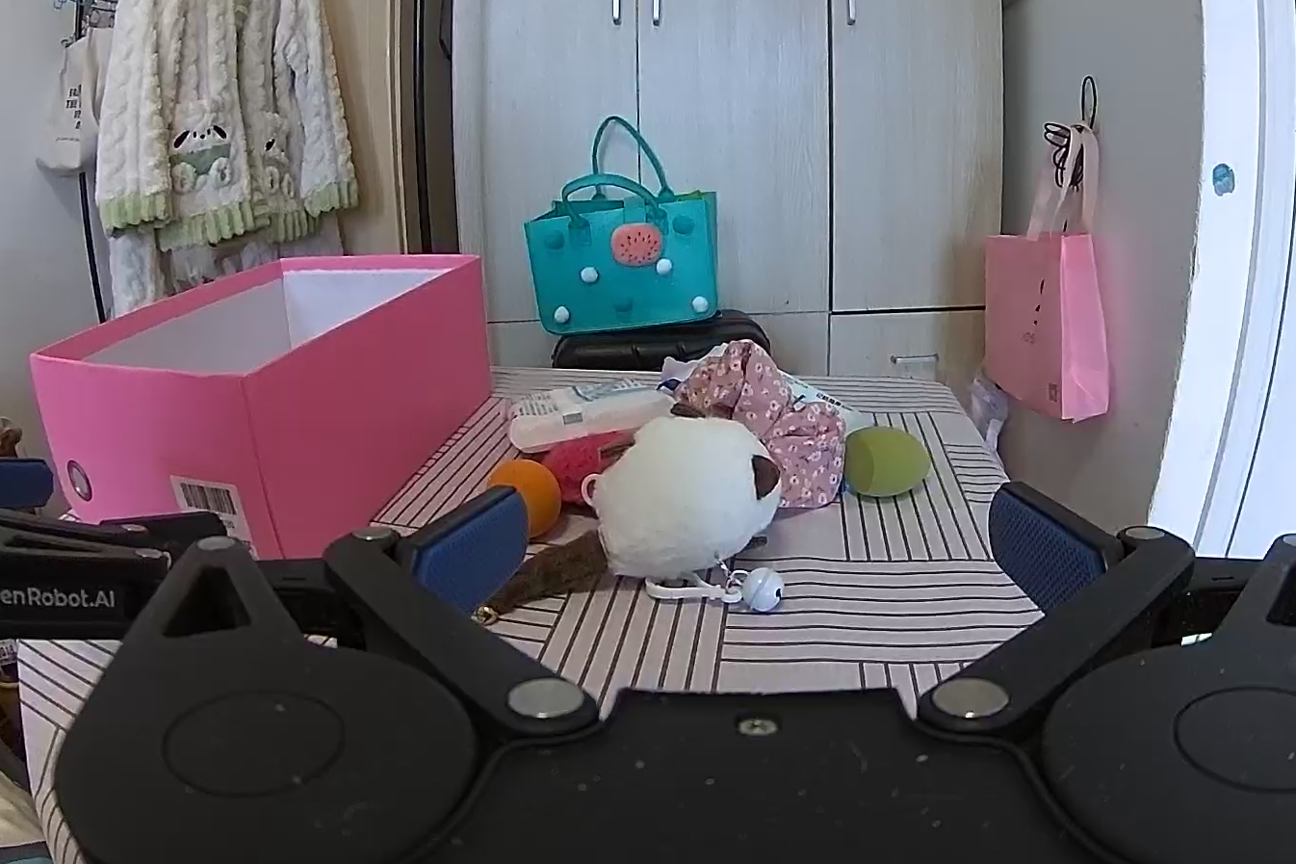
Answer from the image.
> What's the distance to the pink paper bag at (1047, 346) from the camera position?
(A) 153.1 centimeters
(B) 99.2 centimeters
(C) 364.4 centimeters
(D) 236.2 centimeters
B
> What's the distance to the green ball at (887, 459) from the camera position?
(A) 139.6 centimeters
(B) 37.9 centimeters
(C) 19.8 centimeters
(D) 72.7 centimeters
B
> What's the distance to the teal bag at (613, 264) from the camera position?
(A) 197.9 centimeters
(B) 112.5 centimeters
B
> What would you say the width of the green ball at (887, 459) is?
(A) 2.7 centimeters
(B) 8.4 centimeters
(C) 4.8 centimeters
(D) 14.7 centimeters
C
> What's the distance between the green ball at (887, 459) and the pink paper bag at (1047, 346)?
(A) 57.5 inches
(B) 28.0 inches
B
